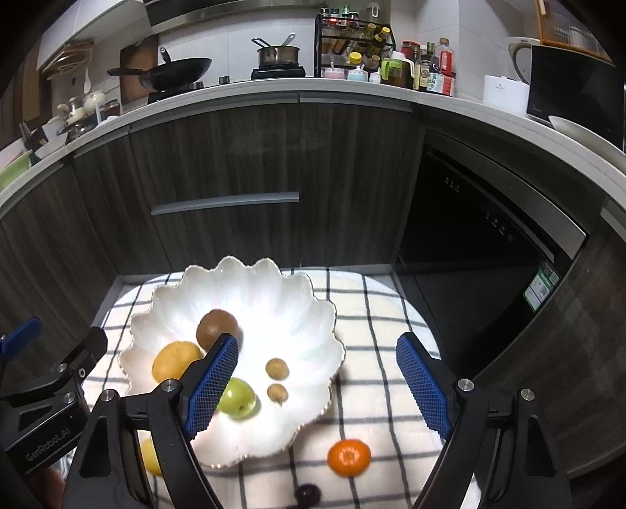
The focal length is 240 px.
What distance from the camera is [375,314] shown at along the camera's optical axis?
0.37 m

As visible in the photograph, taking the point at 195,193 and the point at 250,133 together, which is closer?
the point at 250,133

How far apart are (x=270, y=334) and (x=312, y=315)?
7.1 centimetres

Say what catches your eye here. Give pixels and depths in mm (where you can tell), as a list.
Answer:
- kiwi (215,327): 278 mm
- yellow mango (174,358): 253 mm
- white scalloped bowl (274,290): 349 mm
- checked cloth (376,313): 367 mm
- green fruit (237,399): 219 mm
- dark fruit (307,495)

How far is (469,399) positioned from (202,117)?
0.82 meters

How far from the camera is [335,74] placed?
71.6cm

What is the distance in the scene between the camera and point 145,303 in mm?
362

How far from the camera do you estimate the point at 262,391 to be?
0.27m

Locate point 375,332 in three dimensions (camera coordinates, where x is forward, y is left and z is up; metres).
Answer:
(0.341, -0.087, -0.092)

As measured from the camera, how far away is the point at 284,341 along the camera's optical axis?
12.64 inches

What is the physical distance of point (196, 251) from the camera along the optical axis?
2.986 feet

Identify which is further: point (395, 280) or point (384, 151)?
point (395, 280)

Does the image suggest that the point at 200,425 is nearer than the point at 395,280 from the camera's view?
Yes

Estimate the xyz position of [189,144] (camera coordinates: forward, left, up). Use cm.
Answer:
(62.3, 40.8, 40.4)

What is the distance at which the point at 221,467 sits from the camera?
14.9 centimetres

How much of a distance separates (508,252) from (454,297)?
0.811 feet

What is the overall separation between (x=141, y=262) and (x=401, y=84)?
135.4 centimetres

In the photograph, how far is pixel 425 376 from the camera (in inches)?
3.14
